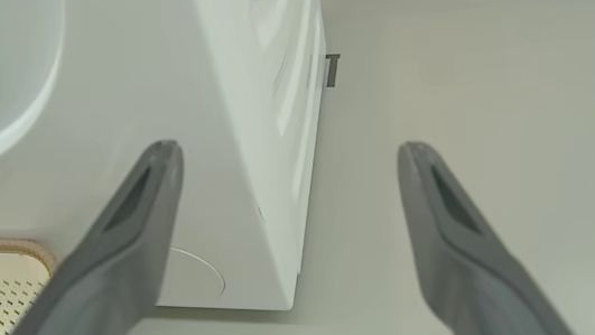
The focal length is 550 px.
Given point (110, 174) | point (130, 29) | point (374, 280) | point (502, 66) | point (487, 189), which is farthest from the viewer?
point (502, 66)

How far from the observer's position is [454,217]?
0.313 ft

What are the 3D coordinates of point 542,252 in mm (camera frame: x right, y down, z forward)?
(245, 85, 565)

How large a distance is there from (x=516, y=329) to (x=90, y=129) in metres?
0.34

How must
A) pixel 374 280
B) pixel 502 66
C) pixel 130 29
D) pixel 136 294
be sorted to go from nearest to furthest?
pixel 136 294 < pixel 130 29 < pixel 374 280 < pixel 502 66

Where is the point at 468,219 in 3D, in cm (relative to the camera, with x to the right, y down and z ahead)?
(2.9, 0.9, 9.5)

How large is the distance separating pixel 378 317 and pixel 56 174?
322 millimetres

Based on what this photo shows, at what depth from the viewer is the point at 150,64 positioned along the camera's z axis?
1.060 feet

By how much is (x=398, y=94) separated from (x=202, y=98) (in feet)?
1.63

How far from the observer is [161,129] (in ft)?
1.18

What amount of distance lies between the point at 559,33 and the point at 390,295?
0.53 meters

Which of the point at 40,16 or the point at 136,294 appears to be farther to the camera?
the point at 40,16

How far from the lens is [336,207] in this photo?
0.65 meters

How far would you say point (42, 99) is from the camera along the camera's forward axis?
13.72 inches

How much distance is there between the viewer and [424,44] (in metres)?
0.87

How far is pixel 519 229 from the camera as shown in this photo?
1.935ft

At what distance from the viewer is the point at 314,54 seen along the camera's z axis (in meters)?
0.73

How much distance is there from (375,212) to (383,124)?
0.16 metres

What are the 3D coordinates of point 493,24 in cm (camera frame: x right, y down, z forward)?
(31.0, -23.0, 88.2)

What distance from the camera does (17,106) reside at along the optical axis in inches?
14.68

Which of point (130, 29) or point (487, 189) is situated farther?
point (487, 189)

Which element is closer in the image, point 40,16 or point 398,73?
point 40,16

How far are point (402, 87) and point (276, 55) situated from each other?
14.10 inches
